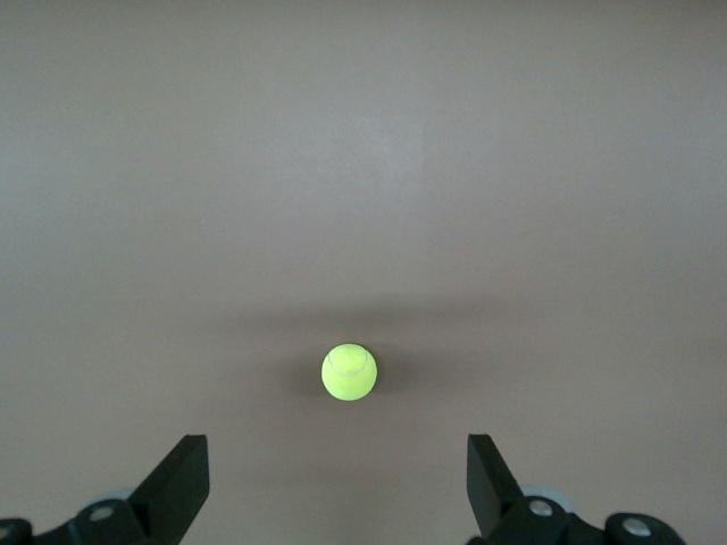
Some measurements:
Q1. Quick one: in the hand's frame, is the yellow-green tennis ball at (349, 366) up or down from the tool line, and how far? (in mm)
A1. 66 millimetres down.

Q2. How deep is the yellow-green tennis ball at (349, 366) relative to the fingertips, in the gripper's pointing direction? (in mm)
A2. 326 millimetres forward.

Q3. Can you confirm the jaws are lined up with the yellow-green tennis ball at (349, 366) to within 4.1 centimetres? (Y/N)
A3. N

